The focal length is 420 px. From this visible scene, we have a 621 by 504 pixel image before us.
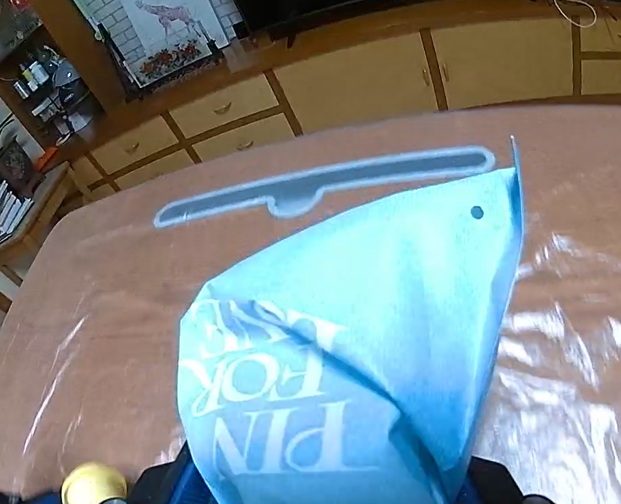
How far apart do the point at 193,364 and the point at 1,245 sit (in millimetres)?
1894

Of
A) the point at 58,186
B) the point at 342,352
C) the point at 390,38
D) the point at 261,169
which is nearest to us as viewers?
the point at 342,352

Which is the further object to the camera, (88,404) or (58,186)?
(58,186)

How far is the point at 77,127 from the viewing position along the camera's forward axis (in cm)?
193.3

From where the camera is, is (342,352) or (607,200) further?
(607,200)

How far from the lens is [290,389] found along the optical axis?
0.264 feet

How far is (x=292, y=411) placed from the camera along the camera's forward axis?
78 millimetres

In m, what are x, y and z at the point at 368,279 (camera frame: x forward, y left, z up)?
(0.085, -0.012, -0.005)

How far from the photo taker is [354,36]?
1.324 m

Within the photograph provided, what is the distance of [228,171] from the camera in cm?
36.0

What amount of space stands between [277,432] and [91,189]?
2108 mm

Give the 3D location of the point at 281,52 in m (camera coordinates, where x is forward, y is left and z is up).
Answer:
(1.419, 0.107, 0.737)

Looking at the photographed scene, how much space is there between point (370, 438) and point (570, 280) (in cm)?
16.5

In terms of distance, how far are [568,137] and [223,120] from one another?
1.516 m

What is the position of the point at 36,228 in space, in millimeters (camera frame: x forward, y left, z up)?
(1506, 1148, 151)

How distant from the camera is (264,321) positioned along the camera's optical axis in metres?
0.090

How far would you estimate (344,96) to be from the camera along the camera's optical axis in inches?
59.14

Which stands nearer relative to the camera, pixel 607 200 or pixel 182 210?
pixel 607 200

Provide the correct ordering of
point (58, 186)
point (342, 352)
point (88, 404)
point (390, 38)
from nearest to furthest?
point (342, 352)
point (88, 404)
point (390, 38)
point (58, 186)

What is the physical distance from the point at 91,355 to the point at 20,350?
0.416ft

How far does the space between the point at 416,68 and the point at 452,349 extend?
4.995ft

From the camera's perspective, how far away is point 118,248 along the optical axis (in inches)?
13.94

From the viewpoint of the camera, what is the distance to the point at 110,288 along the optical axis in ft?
1.045
